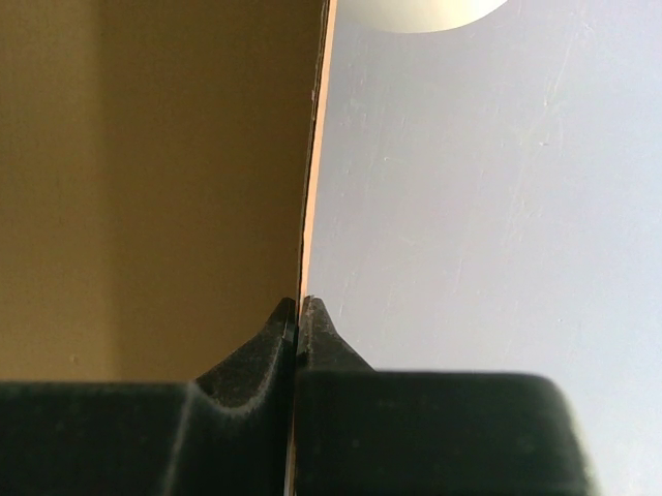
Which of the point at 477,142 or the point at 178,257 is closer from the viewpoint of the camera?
the point at 178,257

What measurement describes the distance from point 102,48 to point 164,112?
0.105 feet

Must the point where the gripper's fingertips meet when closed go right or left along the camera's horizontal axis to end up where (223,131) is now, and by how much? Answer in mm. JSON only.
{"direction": "left", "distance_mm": 29}

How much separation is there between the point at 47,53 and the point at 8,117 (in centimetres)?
3.1

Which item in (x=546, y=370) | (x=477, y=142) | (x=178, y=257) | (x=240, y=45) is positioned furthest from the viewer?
(x=546, y=370)

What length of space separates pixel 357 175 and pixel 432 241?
11.8 centimetres

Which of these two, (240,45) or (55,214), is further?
(55,214)

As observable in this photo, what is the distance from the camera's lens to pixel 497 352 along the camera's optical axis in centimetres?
53.8

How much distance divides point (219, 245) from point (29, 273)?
8.9cm

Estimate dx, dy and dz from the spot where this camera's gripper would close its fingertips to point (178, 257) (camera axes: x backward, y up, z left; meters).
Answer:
(-0.032, 0.015, 0.051)

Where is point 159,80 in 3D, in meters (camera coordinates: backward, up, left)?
(-0.164, 0.062, 0.063)

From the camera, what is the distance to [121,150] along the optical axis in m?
0.172

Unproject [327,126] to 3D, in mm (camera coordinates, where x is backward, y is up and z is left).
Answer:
(-529, 143, 4)

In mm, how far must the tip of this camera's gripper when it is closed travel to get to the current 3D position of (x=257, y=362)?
62

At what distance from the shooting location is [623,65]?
17.03 inches

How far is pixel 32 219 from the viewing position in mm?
184

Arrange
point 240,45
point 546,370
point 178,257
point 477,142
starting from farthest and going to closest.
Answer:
point 546,370 > point 477,142 > point 178,257 > point 240,45

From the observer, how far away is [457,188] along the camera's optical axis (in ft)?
1.653

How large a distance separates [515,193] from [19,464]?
0.515 metres

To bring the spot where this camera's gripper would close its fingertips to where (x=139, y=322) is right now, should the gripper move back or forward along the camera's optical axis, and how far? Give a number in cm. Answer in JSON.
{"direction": "forward", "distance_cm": 4.1}

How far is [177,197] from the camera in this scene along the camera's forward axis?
0.175 m

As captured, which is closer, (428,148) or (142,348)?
(142,348)

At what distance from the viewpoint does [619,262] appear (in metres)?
0.478

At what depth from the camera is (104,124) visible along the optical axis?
0.558ft

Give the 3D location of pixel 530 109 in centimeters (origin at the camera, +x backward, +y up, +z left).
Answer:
(-46.4, 14.3, -20.5)

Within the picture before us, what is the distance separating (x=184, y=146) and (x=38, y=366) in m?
0.129

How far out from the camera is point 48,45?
16.5cm
